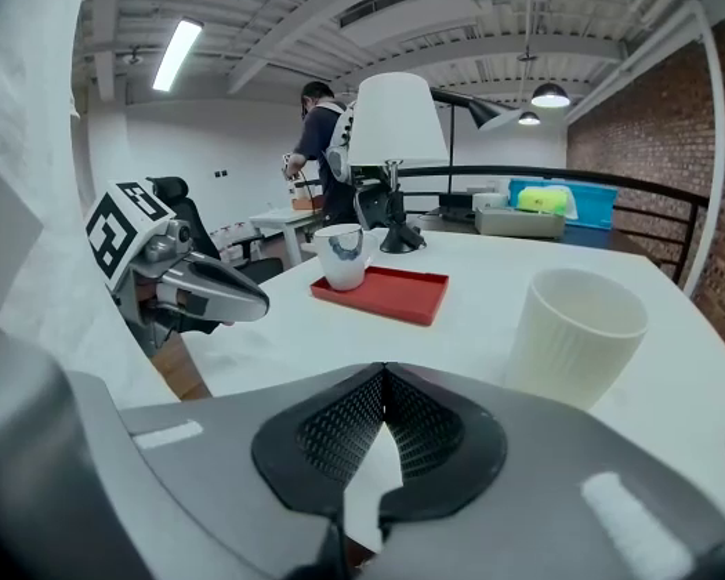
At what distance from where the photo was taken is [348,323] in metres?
0.272

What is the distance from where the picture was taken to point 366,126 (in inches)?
12.31

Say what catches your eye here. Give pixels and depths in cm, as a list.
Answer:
- red tray [388, 292]: 31.9 cm
- white lamp [397, 120]: 28.7 cm
- white mug [341, 256]: 29.5 cm
- ribbed cream cup [571, 336]: 8.4 cm

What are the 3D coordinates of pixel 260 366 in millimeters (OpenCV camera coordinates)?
(-114, 87, 223)

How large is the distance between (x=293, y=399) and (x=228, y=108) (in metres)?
4.431

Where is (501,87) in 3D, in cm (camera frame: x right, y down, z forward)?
(287.7, -421.2, 261.0)

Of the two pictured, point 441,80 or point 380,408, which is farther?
point 441,80

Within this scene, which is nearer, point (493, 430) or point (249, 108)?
point (493, 430)

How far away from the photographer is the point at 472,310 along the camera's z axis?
0.832 ft

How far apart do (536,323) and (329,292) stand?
0.858 feet

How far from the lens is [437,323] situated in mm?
245

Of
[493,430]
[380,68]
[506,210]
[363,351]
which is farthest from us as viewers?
[380,68]

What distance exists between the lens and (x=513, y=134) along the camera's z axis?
313.4 centimetres

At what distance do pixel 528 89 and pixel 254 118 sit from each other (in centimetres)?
546.7

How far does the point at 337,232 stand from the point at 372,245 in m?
0.208

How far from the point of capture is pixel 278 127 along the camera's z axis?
3.130 metres

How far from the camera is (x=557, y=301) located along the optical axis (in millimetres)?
136

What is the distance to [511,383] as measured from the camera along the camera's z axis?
14.5cm
